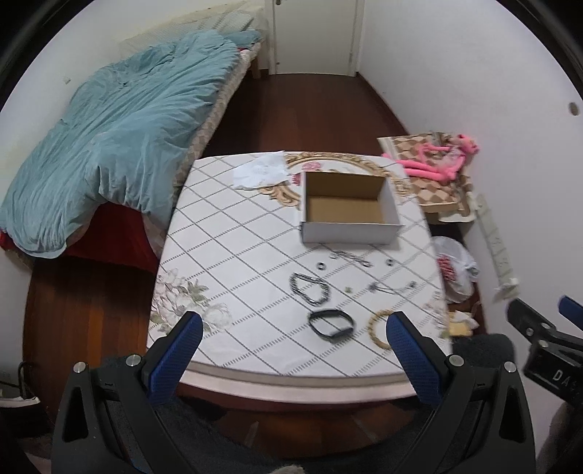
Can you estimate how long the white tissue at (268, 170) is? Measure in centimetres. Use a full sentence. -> End to end, the white tissue at (268, 170) spans about 12.7 cm.
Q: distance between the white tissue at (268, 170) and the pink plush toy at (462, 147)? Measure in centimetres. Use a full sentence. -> Going straight from the white tissue at (268, 170) to the pink plush toy at (462, 147) covers 83.1 cm.
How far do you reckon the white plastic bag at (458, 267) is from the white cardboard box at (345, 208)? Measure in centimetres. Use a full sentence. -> distance from the white plastic bag at (458, 267) to the white cardboard box at (345, 208) is roughly 56.8 cm
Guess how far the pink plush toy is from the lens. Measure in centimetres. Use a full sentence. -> The depth of the pink plush toy is 67.2 cm.
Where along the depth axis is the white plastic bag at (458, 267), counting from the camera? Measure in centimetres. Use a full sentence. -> The estimated depth of the white plastic bag at (458, 267) from the camera is 66.2 cm.
